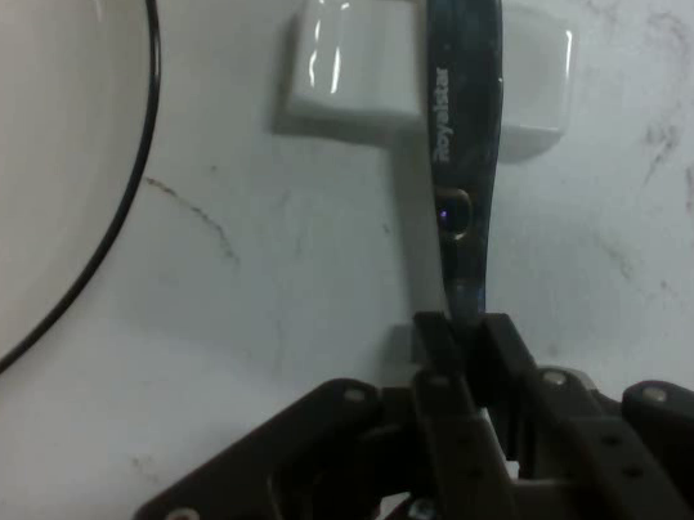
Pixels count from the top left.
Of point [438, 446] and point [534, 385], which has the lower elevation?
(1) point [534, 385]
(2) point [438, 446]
1

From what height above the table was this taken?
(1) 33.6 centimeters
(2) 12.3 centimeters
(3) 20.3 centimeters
3

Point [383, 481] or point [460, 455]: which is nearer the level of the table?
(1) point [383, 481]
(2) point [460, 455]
1

